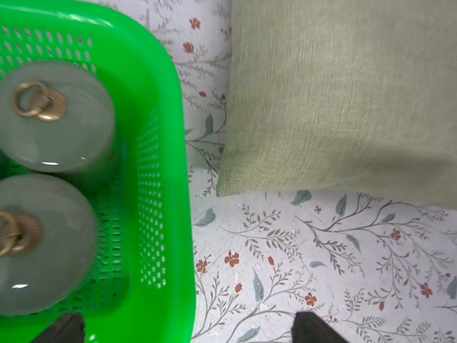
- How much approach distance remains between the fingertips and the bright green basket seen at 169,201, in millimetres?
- ~76 mm
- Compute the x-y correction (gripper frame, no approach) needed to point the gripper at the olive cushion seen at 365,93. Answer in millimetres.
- right by 134 mm, up by 69 mm
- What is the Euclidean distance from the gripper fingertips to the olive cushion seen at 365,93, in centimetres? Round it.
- ~20 cm
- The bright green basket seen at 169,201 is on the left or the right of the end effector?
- left
